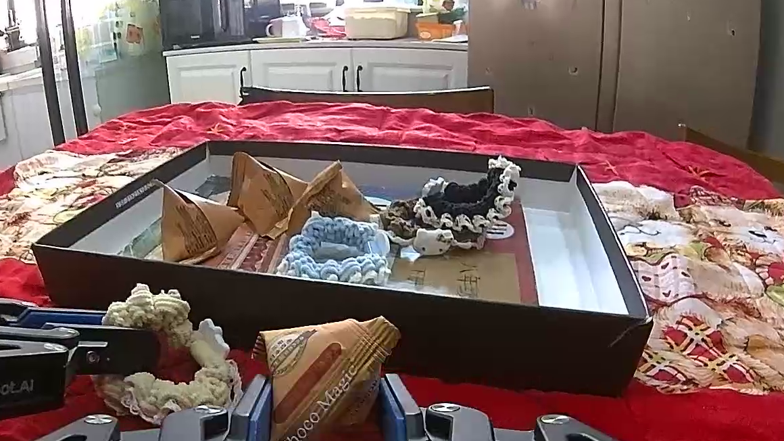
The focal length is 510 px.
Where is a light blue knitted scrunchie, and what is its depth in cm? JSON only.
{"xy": [365, 264], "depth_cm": 25.9}
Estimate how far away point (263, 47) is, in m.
1.907
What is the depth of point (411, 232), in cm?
29.7
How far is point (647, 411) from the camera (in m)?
0.178
